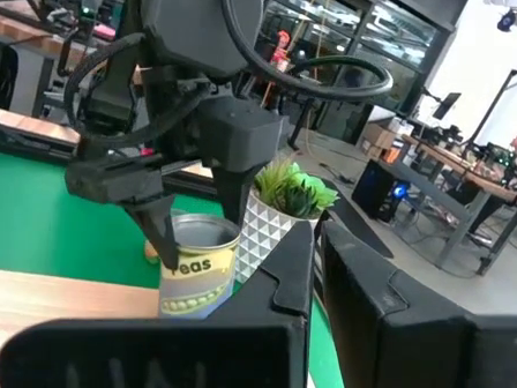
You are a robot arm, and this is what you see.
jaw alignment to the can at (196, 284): 8.6 cm to the left, 13.3 cm down
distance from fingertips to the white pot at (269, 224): 39.3 cm
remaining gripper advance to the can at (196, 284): 15.9 cm
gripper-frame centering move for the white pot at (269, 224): 3.7 cm to the left, 17.8 cm down
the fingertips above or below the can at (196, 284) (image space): above
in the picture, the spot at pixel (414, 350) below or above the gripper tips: below
